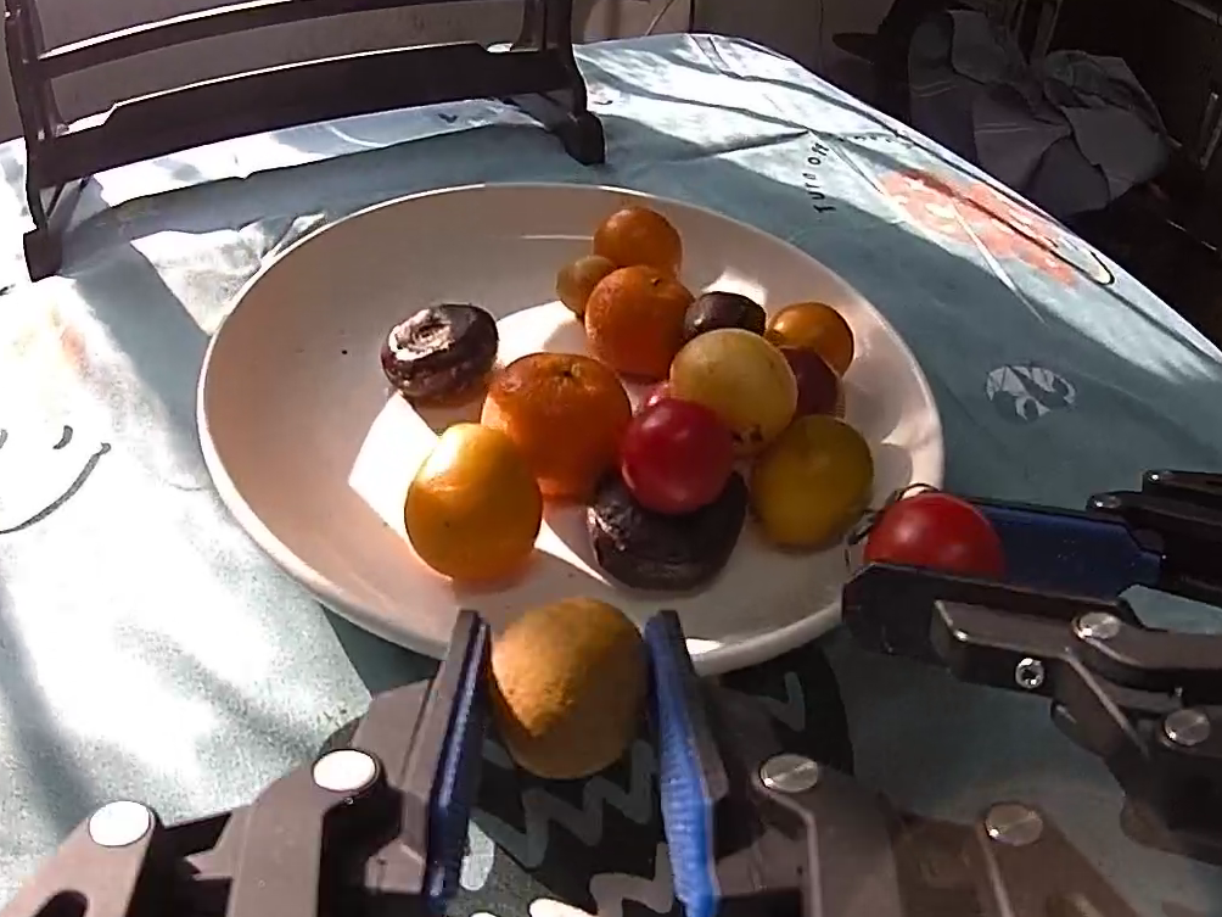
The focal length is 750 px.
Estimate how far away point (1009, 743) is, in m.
0.18
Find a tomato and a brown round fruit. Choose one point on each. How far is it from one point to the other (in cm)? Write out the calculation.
Tomato: at (674, 456), depth: about 19.1 cm
Brown round fruit: at (566, 670), depth: about 10.6 cm
Difference across the image: about 4.1 cm
Depth difference = 19.1 - 10.6 = 8.5 cm
Total distance = sqrt(difference across the image^2 + depth difference^2) = sqrt(4.1^2 + 8.5^2) = 9.4 cm
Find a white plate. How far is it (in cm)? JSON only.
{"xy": [317, 456], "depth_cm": 23.9}
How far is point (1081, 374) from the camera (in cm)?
29.7
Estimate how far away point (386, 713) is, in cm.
9.5
